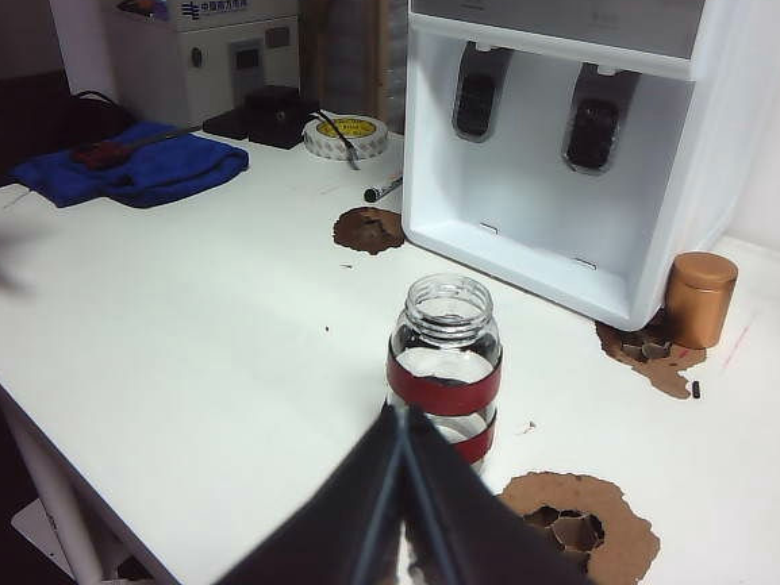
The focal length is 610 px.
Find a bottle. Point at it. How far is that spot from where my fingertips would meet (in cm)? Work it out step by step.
Where the fingertips would meet: pixel (332, 498), depth ~ 9.6 cm
Bottle: pixel (444, 365), depth ~ 31.6 cm
Forward = object depth - fingertip depth = 31.6 - 9.6 = 22.0 cm
Right of the fingertips ~ 3.7 cm
Down from the fingertips ~ 1.8 cm
Straight-line distance = sqrt(forward**2 + right**2 + down**2) = sqrt(22.0**2 + 3.7**2 + 1.8**2) = 22.4 cm
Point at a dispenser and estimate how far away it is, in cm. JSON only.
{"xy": [594, 74], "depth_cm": 44.6}
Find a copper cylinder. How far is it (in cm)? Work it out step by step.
Position in the image: (702, 280)
Edges: (685, 347), (709, 252)
Apparent span = sqrt((709 - 685)**2 + (347 - 252)**2) = 98 px
Actual span ~ 7.8 cm
Depth = focal length * actual span / apparent span = 610 * 7.8 / 98 = 48.6 cm
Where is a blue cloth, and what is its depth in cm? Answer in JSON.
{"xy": [173, 169], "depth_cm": 72.0}
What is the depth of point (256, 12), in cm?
205.0
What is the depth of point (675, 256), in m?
0.493
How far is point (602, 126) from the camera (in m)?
0.450
